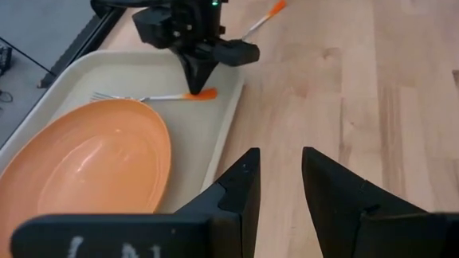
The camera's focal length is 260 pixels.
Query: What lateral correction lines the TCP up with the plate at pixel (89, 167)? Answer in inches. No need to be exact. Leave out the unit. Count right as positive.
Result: -10
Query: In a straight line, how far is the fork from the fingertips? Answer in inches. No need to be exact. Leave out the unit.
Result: 12
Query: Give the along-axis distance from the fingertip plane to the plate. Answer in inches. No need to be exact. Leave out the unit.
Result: 9
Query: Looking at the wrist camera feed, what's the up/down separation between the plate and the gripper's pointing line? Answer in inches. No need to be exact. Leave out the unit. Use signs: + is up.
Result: -5
